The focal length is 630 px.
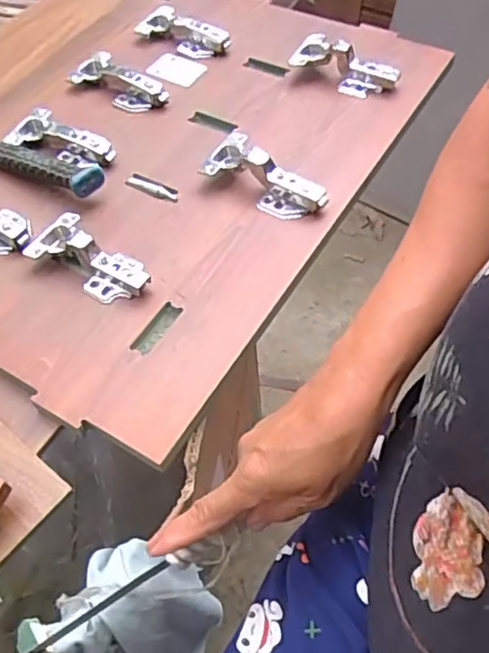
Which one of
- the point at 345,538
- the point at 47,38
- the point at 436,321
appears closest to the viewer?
the point at 436,321

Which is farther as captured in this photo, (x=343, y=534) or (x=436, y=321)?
(x=343, y=534)

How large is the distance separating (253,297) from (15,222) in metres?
0.233

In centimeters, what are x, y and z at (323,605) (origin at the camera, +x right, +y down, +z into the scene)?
(4.9, 17.4, 39.1)

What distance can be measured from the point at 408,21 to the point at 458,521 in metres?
0.988

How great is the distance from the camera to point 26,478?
44.8 cm

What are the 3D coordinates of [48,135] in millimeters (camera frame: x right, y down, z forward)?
(-194, -189, 614)

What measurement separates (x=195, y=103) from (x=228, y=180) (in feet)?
0.416

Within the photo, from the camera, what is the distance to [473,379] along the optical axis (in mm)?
250

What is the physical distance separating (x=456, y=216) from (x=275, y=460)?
0.584ft

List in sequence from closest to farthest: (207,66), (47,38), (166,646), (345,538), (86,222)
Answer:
(345,538), (166,646), (86,222), (207,66), (47,38)

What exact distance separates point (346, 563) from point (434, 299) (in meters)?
0.174

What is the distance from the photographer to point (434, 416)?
0.269m

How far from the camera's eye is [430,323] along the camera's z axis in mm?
355

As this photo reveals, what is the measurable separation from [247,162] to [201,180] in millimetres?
47

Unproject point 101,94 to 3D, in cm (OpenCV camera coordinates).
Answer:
(-15.6, -25.3, 67.8)

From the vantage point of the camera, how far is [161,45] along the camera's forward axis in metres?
0.722

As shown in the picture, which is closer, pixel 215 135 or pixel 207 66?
pixel 215 135

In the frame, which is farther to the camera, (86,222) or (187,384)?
(86,222)

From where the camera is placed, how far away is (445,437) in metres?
0.261

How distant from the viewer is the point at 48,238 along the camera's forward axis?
555mm

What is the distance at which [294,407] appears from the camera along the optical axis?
0.371m

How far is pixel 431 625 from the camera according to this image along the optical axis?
0.975ft
